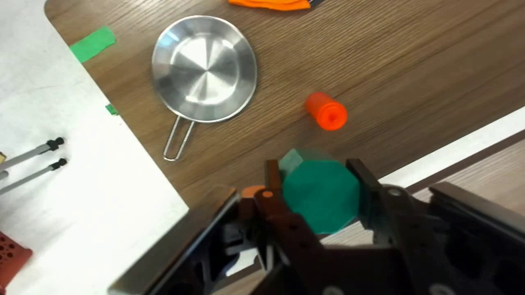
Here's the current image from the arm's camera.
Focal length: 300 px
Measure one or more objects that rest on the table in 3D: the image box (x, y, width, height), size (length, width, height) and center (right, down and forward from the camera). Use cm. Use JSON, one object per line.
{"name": "orange cylinder", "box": [306, 92, 42, 39], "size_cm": [3.4, 3.1, 9.8], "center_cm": [7.7, -5.1, 39.0]}
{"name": "small metal pan", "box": [152, 16, 105, 145], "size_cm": [17.3, 13.4, 2.1], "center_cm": [-7.5, -8.3, 41.1]}

